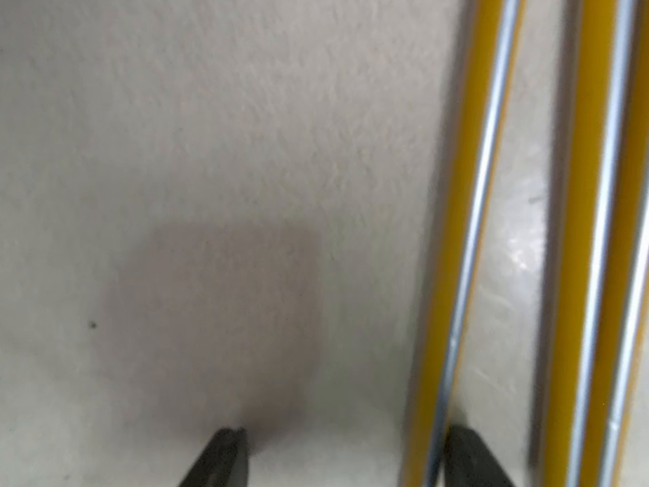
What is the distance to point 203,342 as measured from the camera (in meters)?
0.094

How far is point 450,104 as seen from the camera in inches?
2.78

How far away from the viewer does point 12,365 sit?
10.2cm

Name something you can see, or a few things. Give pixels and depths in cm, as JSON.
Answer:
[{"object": "outermost yellow pencil", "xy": [471, 144], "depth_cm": 7.2}]

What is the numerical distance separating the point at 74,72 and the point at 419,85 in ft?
0.181

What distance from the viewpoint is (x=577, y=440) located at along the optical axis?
89 mm

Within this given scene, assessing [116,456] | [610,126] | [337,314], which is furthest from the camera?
[116,456]

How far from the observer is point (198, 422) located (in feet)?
0.333

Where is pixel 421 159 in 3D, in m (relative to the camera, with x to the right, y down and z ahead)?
(0.016, -0.013, 0.075)

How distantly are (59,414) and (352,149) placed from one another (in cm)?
8.1

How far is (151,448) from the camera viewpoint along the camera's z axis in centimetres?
10.6

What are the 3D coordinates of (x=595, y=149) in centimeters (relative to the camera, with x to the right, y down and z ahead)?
(4.2, -1.4, 6.9)

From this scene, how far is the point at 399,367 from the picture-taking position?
0.298ft

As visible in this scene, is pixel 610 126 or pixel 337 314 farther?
pixel 337 314

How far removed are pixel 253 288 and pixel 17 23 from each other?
5.5 cm

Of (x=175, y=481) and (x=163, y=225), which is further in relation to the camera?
(x=175, y=481)

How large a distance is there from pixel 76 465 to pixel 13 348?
1.12 inches

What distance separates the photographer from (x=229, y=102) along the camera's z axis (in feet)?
0.245
